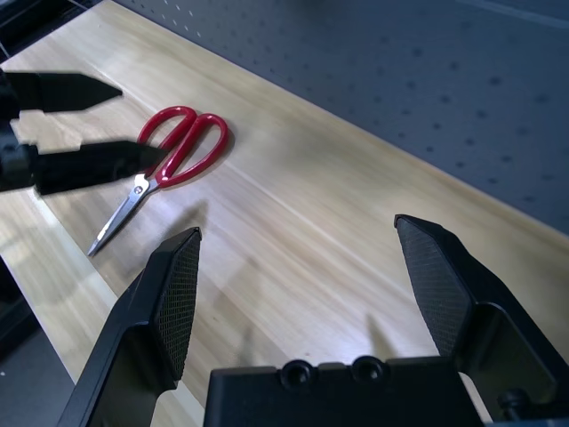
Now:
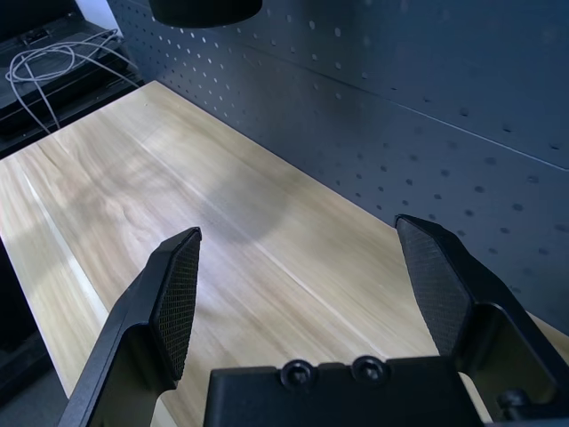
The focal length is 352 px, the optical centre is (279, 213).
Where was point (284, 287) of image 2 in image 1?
[253, 201]
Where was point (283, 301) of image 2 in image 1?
[253, 214]
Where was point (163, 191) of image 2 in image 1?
[123, 116]
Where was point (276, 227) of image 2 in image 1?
[244, 141]
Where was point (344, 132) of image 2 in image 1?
[307, 23]
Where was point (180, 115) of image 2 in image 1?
[138, 34]
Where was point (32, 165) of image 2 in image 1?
out of view
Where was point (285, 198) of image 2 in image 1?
[254, 112]
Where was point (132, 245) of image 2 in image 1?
hidden
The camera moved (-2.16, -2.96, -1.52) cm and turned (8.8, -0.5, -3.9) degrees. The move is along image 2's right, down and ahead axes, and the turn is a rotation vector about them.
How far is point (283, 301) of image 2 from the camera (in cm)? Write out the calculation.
In image 1: (253, 214)
Lens distortion: small
Without the rotation = (253, 214) rotated by (-8.8, 0.5, 3.9) degrees = (254, 267)
Shift in y = 267 - 301 = -34 px
Pixels from centre = 267 - 213 = 54 px
Depth = (focal length * move down - pixels from centre * move ahead) / shift = (352 * (-2.96) - 54 * (-1.52)) / (-34) = (-1041.92 - (-82.08)) / (-34) = -959.84 / (-34) = 28.2 cm
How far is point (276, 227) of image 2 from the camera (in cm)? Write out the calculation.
In image 1: (244, 141)
Lens distortion: small
Without the rotation = (244, 141) rotated by (-8.8, 0.5, 3.9) degrees = (251, 194)
Shift in y = 194 - 227 = -33 px
Pixels from centre = 194 - 213 = -19 px
Depth = (focal length * move down - pixels from centre * move ahead) / shift = (352 * (-2.96) - (-19) * (-1.52)) / (-33) = (-1041.92 - 28.88) / (-33) = -1070.8 / (-33) = 32.4 cm
